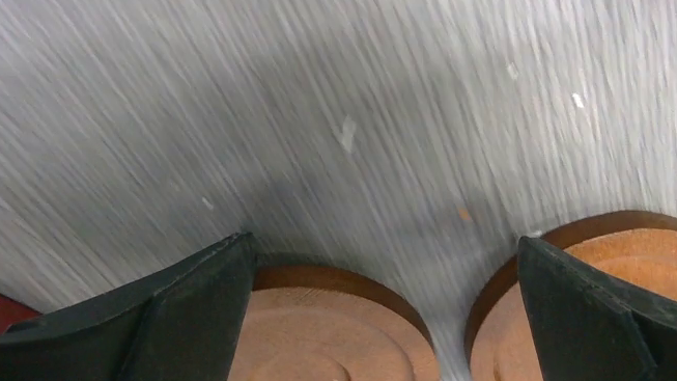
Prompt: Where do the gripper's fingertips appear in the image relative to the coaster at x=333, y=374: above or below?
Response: Above

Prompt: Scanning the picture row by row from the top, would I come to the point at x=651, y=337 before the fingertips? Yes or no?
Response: No

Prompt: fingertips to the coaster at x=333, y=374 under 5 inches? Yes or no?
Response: Yes

